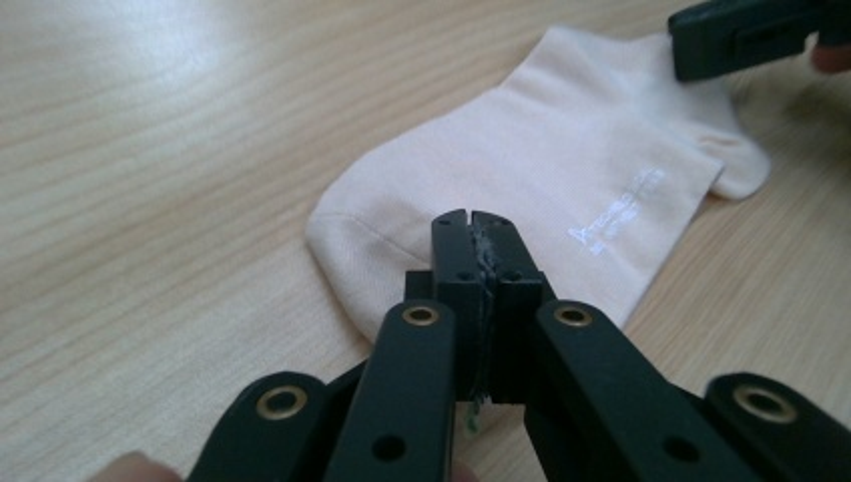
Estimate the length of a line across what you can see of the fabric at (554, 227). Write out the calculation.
True span ≈ 8.9 cm
Opposite edges: (470, 103), (620, 324)
Span in pixels = √((620 − 470)² + (324 − 103)²) = 267 px
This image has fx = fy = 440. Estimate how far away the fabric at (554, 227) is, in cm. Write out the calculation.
Depth = focal length × true span ÷ span in pixels = 440 × 8.9 ÷ 267 = 14.7 cm
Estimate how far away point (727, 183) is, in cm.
15.9
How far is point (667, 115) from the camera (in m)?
0.17
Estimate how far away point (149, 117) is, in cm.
12.6
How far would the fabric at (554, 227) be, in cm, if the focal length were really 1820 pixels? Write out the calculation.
Depth = focal length × true span ÷ span in pixels = 1820 × 8.9 ÷ 267 = 60.7 cm
